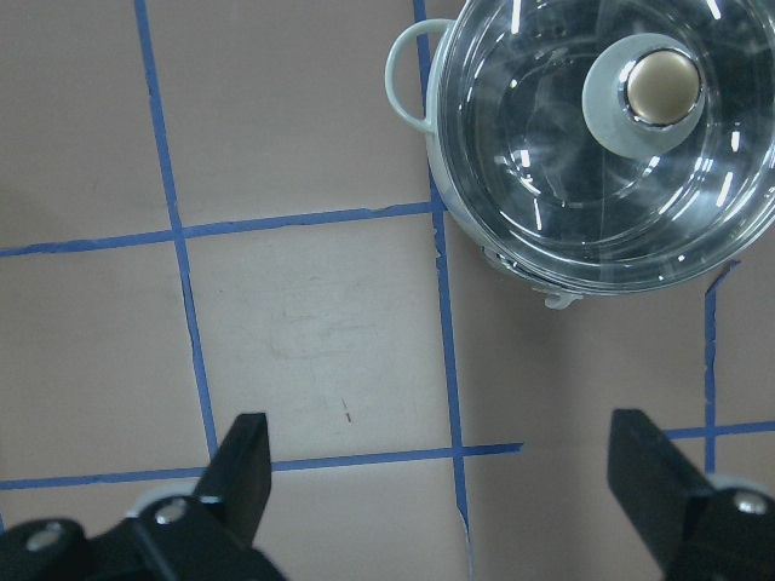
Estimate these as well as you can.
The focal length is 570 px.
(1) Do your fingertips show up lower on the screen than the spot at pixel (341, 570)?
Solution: No
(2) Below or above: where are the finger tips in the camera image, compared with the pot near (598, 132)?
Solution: Below
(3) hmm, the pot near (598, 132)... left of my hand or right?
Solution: Right
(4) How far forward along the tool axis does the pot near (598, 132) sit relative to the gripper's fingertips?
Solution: About 7.8 in
